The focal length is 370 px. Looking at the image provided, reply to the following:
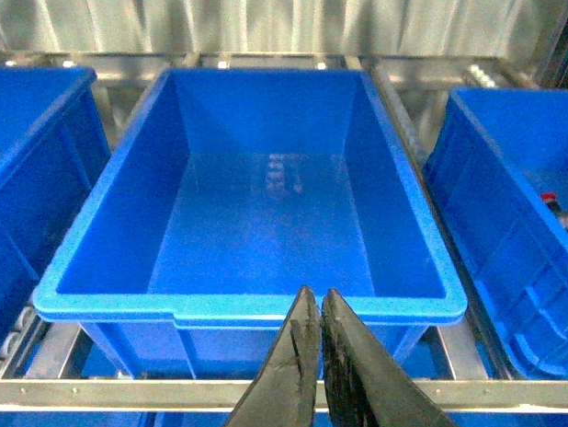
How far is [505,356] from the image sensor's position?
0.382m

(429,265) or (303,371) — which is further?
(429,265)

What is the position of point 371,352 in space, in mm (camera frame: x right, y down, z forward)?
(16, 25, 65)

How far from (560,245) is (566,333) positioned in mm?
81

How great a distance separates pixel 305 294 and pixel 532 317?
37.2 cm

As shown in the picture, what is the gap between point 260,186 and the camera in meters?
0.637

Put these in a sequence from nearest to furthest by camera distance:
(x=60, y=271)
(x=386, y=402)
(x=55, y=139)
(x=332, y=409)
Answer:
(x=386, y=402)
(x=332, y=409)
(x=60, y=271)
(x=55, y=139)

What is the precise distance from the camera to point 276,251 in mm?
521

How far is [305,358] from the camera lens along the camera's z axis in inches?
2.62

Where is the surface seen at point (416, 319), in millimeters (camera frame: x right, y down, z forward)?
(94, 75, 259)

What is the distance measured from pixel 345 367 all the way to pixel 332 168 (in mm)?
628

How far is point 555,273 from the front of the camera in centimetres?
34.0

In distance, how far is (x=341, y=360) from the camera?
7.4 centimetres

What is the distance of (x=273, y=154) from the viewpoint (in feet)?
2.344

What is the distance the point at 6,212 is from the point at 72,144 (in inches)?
6.70

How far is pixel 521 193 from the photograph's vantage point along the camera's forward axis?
38.3 cm

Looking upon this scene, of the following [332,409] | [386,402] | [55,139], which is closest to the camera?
[386,402]

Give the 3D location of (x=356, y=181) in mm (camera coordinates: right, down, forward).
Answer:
(118, -52, 600)

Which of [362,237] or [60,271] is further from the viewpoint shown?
[362,237]

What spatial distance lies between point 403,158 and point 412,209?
0.092 metres

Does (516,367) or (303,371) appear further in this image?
(516,367)

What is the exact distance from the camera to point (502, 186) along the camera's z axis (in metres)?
0.417

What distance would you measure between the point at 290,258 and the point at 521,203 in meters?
0.281
